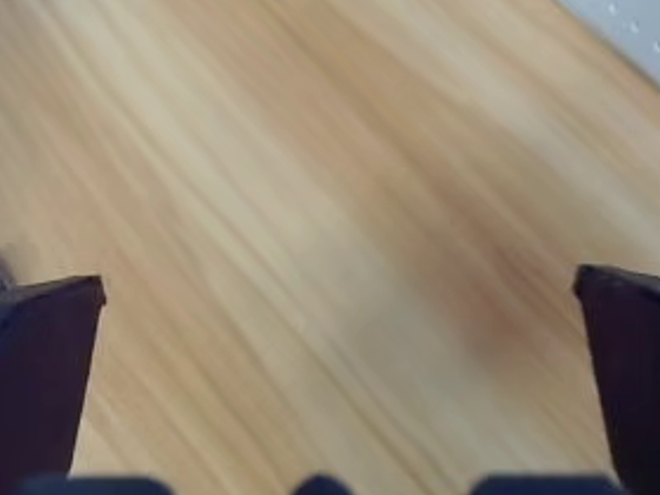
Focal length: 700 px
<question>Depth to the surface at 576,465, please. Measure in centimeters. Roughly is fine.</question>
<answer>26 centimeters</answer>
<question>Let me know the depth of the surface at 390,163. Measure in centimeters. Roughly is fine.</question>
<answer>31 centimeters</answer>
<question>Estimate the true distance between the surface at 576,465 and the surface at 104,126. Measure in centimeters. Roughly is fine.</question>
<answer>25 centimeters</answer>
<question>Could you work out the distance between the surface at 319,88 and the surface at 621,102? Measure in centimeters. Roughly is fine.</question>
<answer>13 centimeters</answer>
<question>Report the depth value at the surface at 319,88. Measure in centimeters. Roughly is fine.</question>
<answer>32 centimeters</answer>
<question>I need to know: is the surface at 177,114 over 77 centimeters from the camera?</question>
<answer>no</answer>
